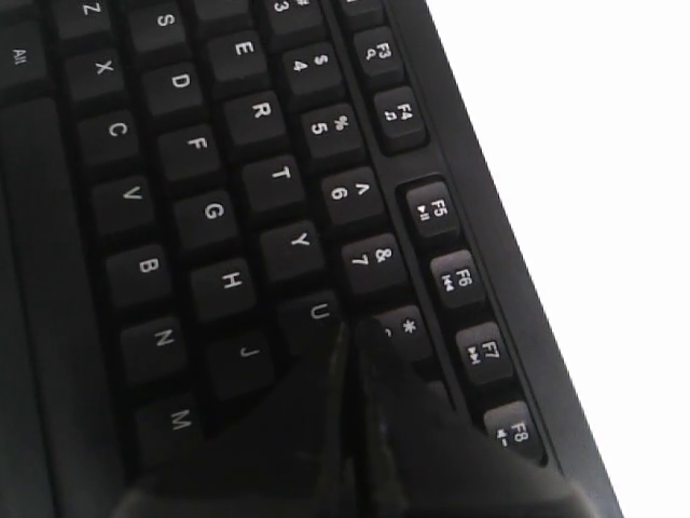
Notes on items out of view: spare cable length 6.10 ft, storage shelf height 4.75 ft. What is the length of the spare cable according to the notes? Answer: The notes give the spare cable's length as 6.10 ft.
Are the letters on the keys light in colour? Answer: Yes, they are.
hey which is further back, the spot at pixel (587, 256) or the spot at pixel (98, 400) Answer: The spot at pixel (587, 256) lies farther out.
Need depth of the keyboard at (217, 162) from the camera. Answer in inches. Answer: I'd estimate 5.6 inches.
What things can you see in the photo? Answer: I can see a black keyboard on a white surface and the dark fingers of a gripper.
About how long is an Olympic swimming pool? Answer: An Olympic swimming pool is 50 metres long.
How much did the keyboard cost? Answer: I can't tell the keyboard's price from the photo.
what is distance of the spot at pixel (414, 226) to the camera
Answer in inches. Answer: About 5.5 inches.
